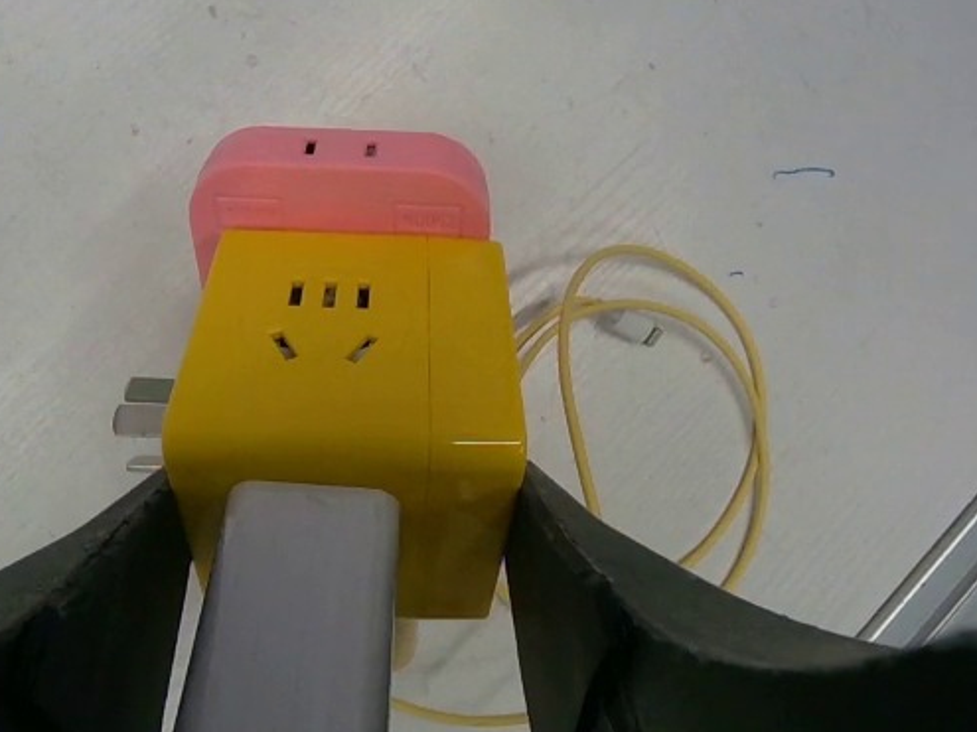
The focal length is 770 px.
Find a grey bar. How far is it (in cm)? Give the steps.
Pixel: (279, 731)
Edge pixels: (195, 645), (390, 655)
Apparent span = sqrt((390 - 195)^2 + (655 - 645)^2) = 195 px
Actual span: about 2.5 cm
Depth = focal length * actual span / apparent span = 770 * 2.5 / 195 = 9.9 cm
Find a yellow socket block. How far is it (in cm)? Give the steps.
Pixel: (350, 362)
Edge pixels: (168, 413), (524, 433)
Apparent span = sqrt((524 - 168)^2 + (433 - 413)^2) = 357 px
Actual span: about 5.7 cm
Depth = focal length * actual span / apparent span = 770 * 5.7 / 357 = 12.3 cm
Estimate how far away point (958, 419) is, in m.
0.281
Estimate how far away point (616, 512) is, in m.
0.260
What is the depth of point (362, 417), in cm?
12.3
